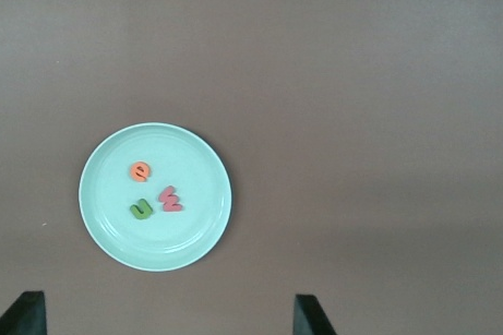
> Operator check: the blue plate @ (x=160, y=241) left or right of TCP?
Compared with the jaws, the blue plate @ (x=160, y=241) is off to the left.
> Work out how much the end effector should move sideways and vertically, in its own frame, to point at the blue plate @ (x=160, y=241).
The sideways and vertical offset from the gripper's axis to the blue plate @ (x=160, y=241) is 4.1 cm left and 11.3 cm down.
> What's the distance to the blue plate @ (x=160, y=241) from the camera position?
The z-distance from the camera to the blue plate @ (x=160, y=241) is 57.9 cm.
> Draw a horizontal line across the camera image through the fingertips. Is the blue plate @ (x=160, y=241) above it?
Yes.
